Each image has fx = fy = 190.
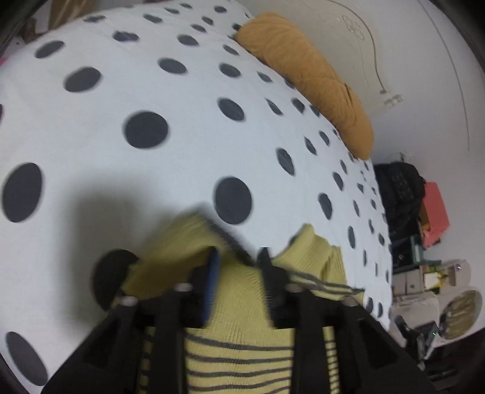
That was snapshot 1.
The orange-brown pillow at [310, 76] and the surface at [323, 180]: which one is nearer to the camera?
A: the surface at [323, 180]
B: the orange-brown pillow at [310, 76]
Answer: A
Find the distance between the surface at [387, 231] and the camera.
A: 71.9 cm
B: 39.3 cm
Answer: A
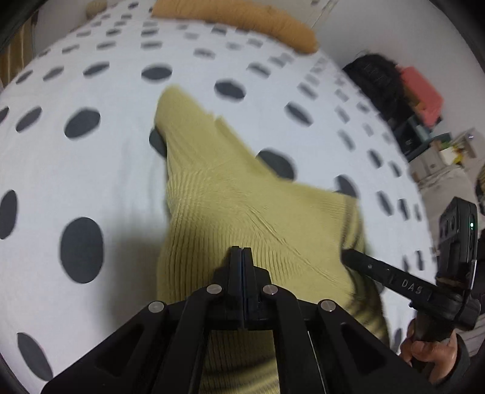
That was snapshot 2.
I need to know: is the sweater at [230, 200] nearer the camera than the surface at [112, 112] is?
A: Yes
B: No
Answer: A
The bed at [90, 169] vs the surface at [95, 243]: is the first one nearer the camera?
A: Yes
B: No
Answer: B
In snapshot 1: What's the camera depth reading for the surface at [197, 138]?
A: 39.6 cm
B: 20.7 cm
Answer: B
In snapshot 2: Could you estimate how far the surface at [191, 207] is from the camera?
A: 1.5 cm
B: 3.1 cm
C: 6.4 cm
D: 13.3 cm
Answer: D
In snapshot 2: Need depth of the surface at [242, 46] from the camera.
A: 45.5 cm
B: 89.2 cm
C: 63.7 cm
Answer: A
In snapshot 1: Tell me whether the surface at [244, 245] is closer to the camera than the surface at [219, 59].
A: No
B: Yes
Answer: B
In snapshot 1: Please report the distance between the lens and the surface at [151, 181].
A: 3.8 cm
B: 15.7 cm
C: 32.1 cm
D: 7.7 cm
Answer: B
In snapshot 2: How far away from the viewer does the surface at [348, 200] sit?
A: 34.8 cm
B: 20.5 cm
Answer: B
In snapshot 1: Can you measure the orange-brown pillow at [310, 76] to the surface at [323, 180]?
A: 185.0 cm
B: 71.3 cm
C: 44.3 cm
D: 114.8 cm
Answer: C
